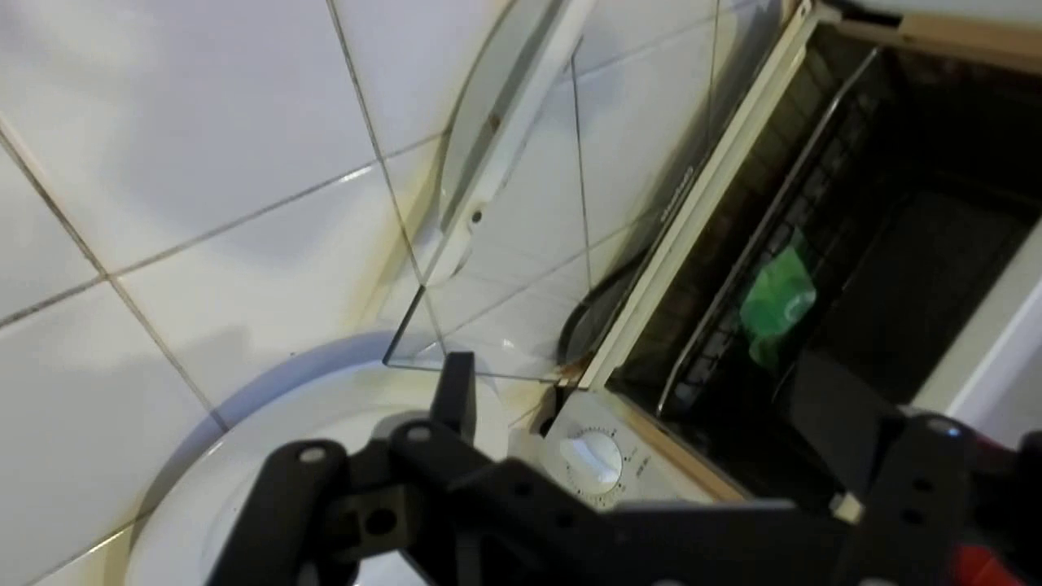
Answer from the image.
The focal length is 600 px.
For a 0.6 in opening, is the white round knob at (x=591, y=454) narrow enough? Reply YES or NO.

NO

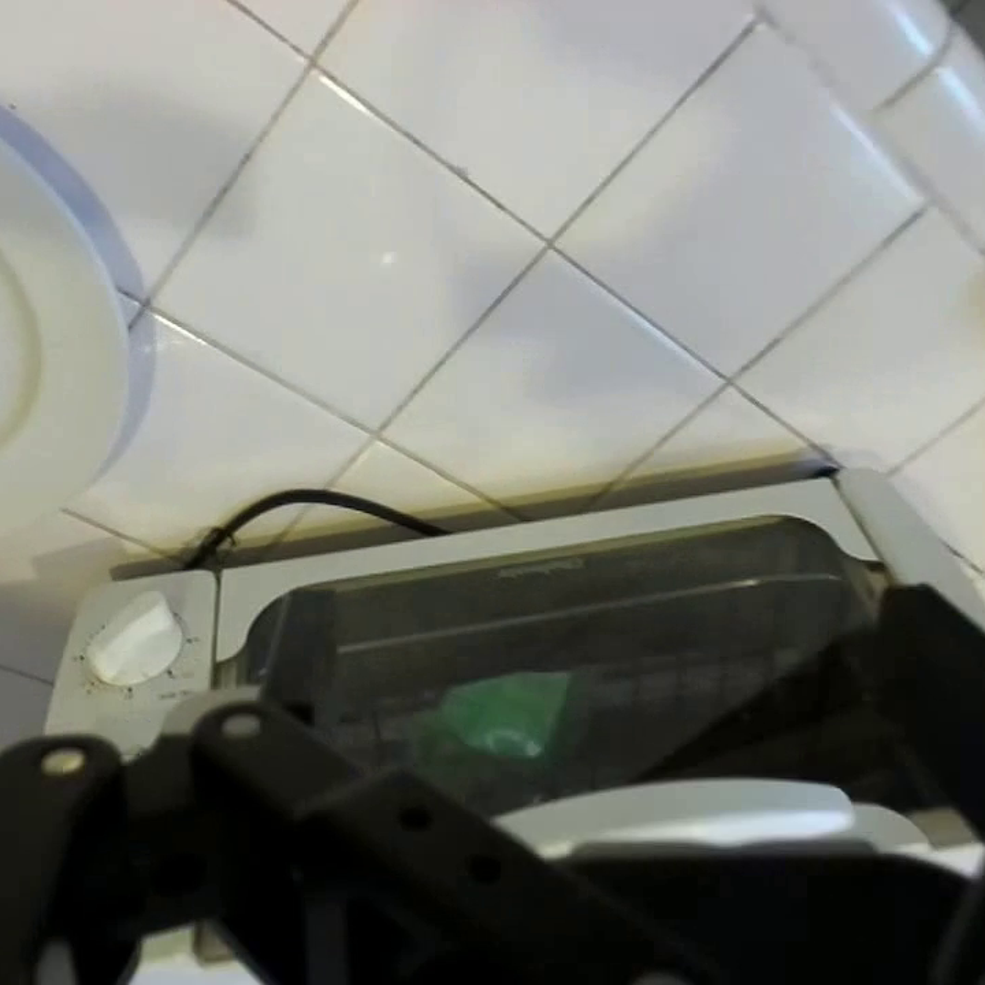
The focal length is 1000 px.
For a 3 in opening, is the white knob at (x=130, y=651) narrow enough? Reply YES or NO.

YES

